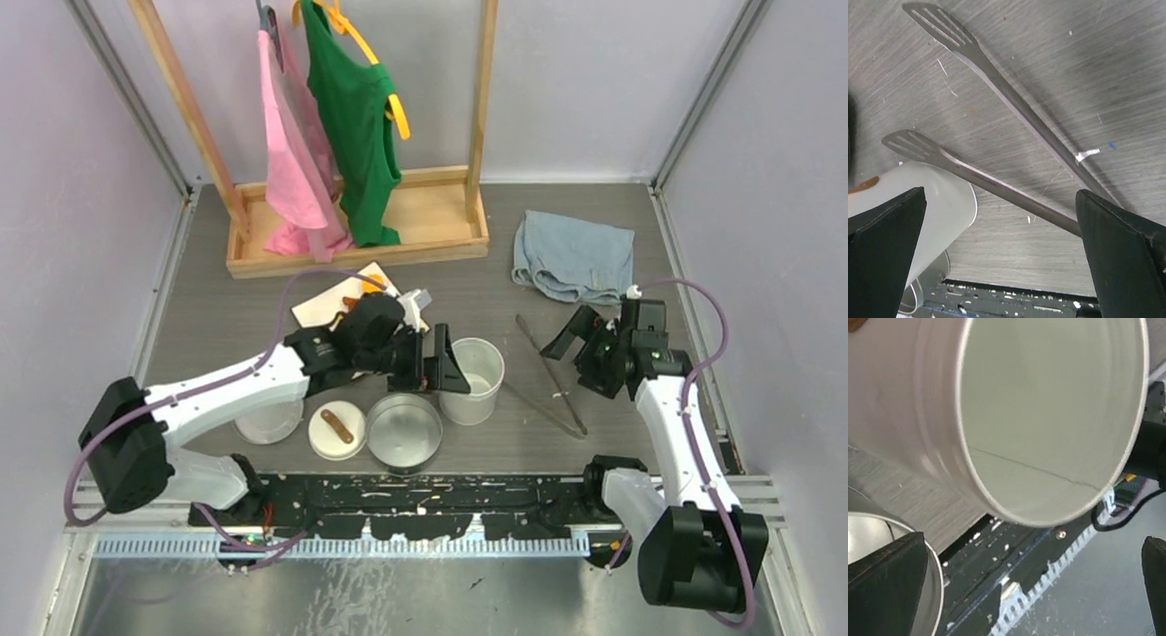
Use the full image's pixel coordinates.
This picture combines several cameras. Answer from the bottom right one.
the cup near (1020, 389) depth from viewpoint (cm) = 20.4
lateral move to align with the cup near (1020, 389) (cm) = 0.8 left
